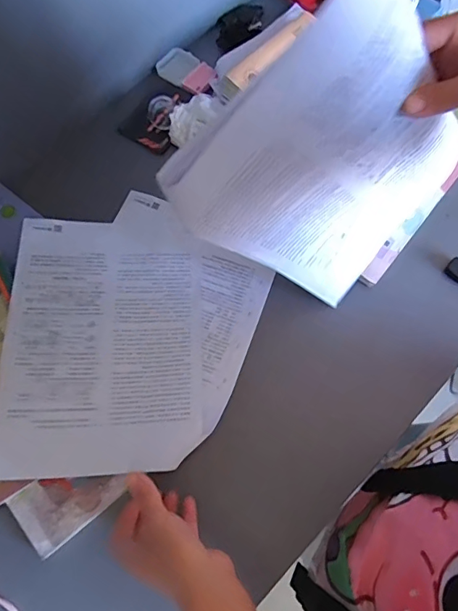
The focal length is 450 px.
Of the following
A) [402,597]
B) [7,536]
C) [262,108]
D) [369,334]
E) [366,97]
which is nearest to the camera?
[262,108]

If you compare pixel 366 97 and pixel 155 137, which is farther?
pixel 155 137

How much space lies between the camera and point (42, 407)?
18.30 inches

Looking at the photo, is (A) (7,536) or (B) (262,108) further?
(A) (7,536)

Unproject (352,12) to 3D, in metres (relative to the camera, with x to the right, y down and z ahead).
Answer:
(0.068, -0.163, 0.255)

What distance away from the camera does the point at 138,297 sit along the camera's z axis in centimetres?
52.9

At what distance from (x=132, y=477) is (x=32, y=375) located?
0.168 meters

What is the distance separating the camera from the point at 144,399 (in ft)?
1.544

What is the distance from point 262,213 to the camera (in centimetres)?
38.7

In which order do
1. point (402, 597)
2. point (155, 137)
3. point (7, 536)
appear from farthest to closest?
point (155, 137), point (7, 536), point (402, 597)

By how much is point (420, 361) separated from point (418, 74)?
1.008 feet

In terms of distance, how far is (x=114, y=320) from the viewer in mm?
512

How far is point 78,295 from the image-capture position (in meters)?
0.524

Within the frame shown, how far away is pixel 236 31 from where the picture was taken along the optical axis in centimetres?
67.7

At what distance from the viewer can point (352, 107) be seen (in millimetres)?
317

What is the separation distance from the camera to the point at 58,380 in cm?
47.8

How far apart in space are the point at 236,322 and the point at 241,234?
15.5 cm

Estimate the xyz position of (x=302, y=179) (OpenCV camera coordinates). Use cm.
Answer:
(6.0, -10.2, 37.0)

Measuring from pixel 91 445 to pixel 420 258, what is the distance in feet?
1.410

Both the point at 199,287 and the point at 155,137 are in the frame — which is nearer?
the point at 199,287

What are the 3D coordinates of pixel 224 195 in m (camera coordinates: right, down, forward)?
(-0.003, -0.081, 0.338)

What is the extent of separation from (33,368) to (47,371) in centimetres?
1.5

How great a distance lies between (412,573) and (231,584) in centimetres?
14.4
